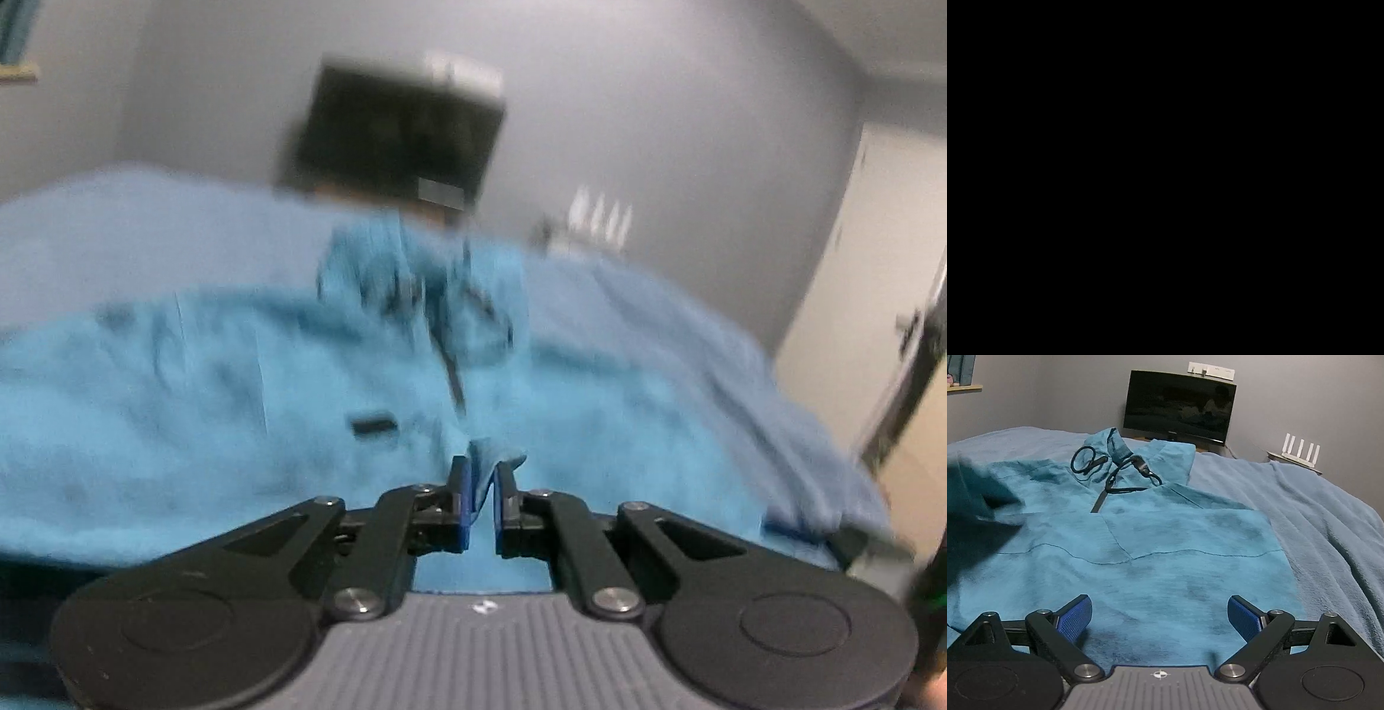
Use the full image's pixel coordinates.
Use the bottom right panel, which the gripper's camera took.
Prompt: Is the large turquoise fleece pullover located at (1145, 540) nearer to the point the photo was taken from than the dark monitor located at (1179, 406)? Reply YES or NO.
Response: YES

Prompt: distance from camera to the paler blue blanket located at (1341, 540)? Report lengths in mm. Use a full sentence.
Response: The estimated depth of the paler blue blanket located at (1341, 540) from the camera is 397 mm.

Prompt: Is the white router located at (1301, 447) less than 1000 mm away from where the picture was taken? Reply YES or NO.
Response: NO

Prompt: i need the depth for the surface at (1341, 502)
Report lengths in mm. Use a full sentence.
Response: The estimated depth of the surface at (1341, 502) from the camera is 561 mm.

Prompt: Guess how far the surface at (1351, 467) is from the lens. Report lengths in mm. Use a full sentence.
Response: The distance between the camera and the surface at (1351, 467) comes out to 1636 mm.

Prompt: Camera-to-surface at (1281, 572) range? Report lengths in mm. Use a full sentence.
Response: From the lens, the surface at (1281, 572) is about 295 mm away.

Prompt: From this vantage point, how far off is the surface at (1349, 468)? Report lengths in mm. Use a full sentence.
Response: The surface at (1349, 468) is at a depth of 1647 mm.

